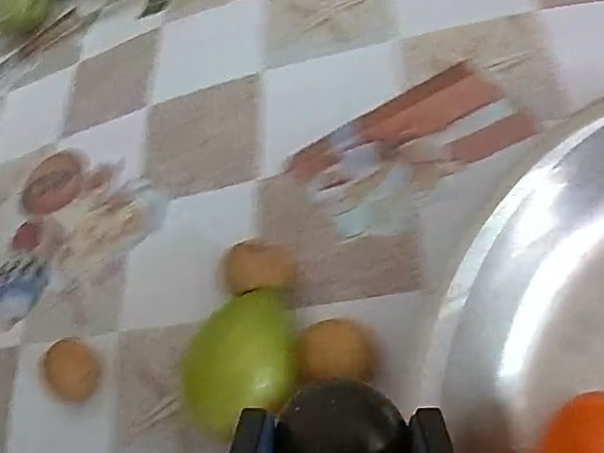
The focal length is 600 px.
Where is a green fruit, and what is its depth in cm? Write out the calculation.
Pixel: (237, 366)
Endpoints: (184, 397), (293, 330)
Apparent size = √((293 − 184)² + (397 − 330)²) = 128 px
Physical size ≈ 4.3 cm
Distance from the camera = focal length × physical size / apparent size = 600 × 4.3 / 128 = 20.2 cm
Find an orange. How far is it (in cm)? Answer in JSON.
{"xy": [599, 449], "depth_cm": 14.3}
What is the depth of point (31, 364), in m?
0.262
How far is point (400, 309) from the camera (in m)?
0.211
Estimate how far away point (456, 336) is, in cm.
17.1
